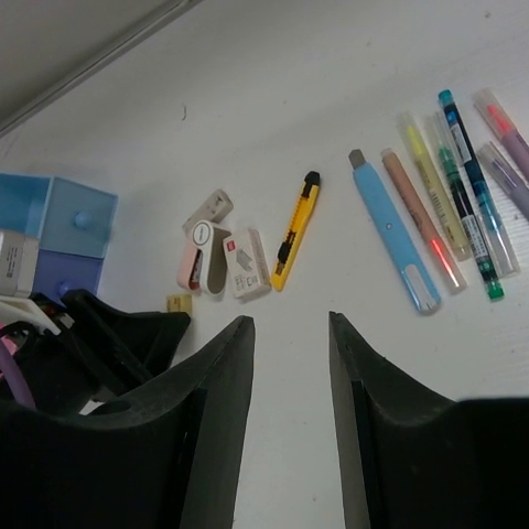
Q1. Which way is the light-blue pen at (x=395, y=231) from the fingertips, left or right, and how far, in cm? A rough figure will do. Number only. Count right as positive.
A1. 7

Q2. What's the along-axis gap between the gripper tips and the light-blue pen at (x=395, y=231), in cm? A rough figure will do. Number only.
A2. 14

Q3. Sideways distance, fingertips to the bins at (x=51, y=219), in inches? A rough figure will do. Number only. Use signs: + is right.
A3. -10

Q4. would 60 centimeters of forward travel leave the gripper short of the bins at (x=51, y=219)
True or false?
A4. false

